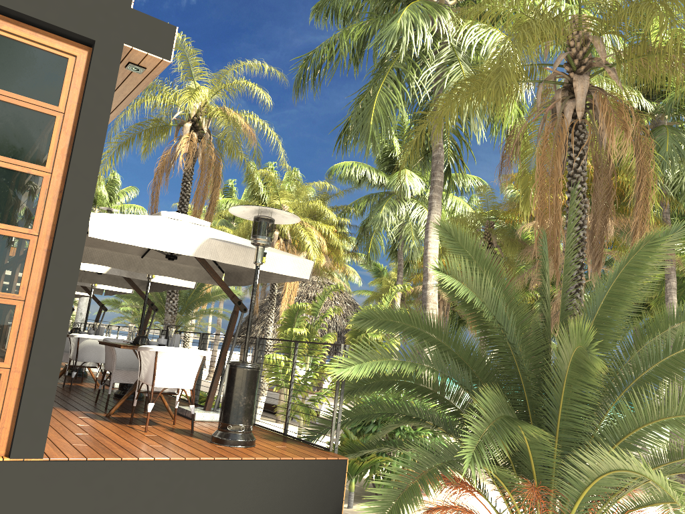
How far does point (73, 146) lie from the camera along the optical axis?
419cm

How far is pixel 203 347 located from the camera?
336 inches

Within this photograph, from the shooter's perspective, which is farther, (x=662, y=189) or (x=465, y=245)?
(x=662, y=189)

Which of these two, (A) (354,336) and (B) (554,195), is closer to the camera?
(B) (554,195)

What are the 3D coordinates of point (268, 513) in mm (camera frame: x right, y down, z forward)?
(-599, 2172, 4810)

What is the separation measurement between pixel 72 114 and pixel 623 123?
7074mm

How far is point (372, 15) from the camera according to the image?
17857mm

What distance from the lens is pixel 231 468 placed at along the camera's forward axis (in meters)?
4.66

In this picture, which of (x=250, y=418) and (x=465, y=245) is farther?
(x=465, y=245)

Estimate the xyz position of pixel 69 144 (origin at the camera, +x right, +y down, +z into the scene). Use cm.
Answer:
(-195, -72, 424)

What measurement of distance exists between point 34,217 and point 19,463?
1624mm

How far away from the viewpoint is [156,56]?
4.59m

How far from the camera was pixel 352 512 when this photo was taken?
34.4 feet

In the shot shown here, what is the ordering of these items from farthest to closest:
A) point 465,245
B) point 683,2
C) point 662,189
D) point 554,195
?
point 662,189, point 683,2, point 554,195, point 465,245

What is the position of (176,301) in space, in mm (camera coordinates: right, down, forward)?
(-5615, 1885, 20034)

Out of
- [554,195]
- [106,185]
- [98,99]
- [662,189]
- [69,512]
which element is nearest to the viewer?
[69,512]

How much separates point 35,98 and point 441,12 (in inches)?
450

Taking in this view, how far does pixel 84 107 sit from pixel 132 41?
0.66m

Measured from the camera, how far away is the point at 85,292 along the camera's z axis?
45.0 ft

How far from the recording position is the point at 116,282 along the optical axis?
10.9m

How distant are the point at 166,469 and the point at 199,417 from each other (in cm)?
225

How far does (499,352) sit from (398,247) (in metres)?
24.6

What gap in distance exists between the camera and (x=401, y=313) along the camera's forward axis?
7060mm
